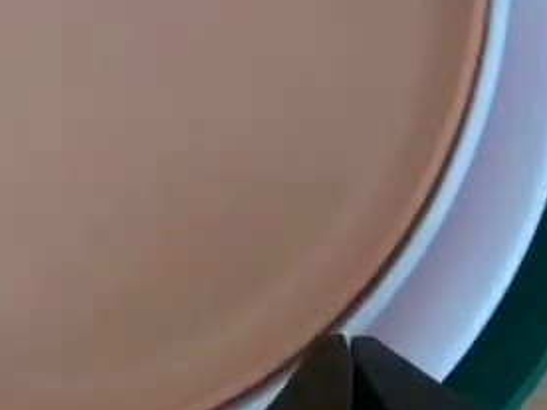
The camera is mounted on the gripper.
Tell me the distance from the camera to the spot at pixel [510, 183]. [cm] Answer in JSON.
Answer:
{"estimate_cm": 12.1}
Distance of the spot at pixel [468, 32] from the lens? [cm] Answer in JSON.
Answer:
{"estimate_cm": 12.1}
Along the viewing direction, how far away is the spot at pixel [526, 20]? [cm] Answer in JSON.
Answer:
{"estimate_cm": 12.5}
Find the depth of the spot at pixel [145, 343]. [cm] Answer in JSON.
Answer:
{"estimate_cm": 12.5}
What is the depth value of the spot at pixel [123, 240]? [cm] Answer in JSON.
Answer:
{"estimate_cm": 12.9}
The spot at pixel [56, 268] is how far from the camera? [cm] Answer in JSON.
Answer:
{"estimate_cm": 12.9}
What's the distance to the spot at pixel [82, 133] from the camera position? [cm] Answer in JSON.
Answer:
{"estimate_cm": 13.2}
